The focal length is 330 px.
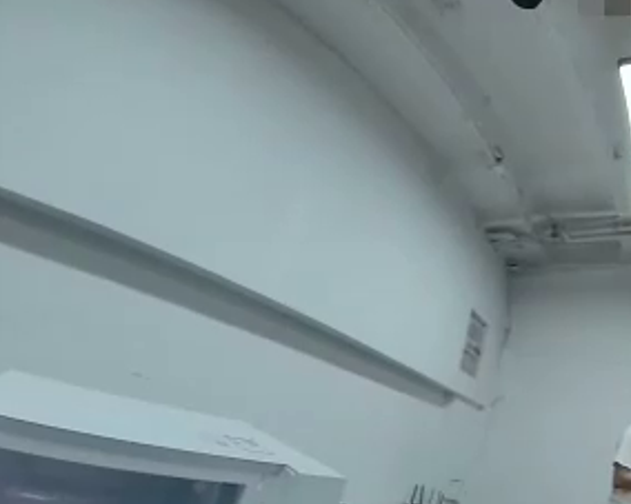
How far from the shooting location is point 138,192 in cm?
121.8

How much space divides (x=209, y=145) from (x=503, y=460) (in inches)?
138.20

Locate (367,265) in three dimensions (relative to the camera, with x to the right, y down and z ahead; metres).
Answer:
(0.300, 0.071, 1.985)

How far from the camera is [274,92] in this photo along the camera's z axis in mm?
1749

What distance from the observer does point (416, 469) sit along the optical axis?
2.27 metres

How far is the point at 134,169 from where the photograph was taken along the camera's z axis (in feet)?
4.01

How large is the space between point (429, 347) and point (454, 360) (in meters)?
0.42

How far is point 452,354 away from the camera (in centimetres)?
254.8

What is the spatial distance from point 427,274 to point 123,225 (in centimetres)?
196.1

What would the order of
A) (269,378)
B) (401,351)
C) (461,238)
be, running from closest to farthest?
(269,378)
(401,351)
(461,238)

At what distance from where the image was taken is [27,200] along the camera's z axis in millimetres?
965

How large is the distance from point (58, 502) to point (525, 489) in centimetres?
358.8

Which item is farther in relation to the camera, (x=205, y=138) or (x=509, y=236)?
(x=509, y=236)

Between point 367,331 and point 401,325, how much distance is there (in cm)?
32.9

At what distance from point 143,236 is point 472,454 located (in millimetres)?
3509

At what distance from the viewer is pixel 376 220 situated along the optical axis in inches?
82.55

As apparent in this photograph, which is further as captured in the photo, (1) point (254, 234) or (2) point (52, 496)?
(1) point (254, 234)

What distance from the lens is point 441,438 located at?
8.317 ft

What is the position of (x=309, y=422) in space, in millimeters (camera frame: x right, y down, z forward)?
(-13, 937, 1695)

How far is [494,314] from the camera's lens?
3172 millimetres

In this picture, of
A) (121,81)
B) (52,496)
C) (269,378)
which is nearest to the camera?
(52,496)

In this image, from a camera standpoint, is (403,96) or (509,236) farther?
(509,236)

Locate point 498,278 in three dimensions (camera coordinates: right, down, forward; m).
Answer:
(1.851, 0.178, 3.323)
